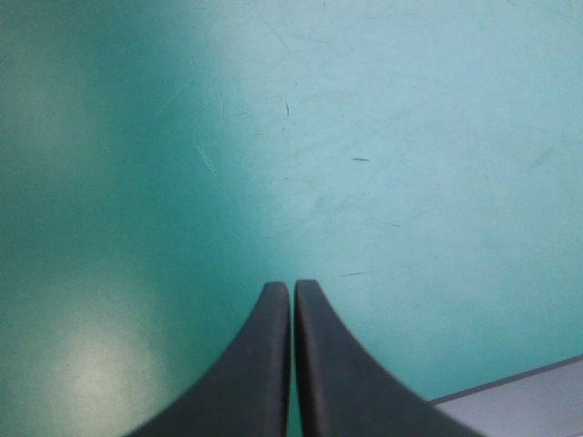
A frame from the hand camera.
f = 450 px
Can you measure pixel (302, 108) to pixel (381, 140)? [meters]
That's roughly 0.046 m.
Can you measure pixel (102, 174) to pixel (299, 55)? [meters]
That's roughly 0.125 m.
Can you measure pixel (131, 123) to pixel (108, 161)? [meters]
That's roughly 0.024 m.
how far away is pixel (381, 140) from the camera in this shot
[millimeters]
243 mm or so.
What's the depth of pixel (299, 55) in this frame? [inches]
10.0 in or so.
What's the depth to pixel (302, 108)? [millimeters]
Around 247 mm.
